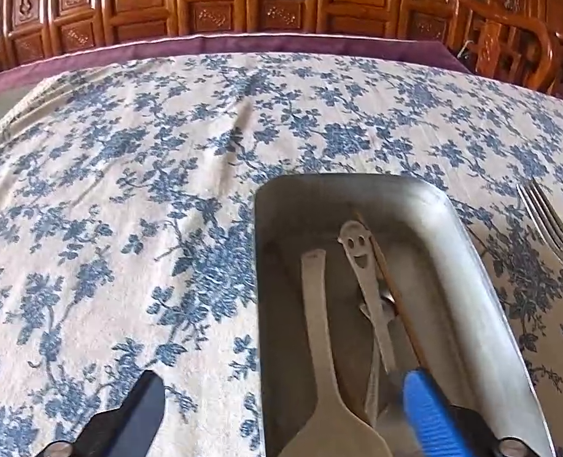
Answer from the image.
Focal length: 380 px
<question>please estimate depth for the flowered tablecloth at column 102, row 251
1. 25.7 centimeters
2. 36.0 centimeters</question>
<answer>1</answer>
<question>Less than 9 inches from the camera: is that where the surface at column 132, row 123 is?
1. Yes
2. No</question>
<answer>2</answer>
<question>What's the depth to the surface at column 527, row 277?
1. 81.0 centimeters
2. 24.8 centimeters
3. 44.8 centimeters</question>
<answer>2</answer>
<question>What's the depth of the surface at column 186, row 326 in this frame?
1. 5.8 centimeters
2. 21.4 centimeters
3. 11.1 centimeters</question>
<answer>2</answer>
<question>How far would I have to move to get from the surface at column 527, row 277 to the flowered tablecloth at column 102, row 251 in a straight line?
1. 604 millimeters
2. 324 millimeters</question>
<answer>2</answer>
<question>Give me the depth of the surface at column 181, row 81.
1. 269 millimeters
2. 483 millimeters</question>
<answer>2</answer>
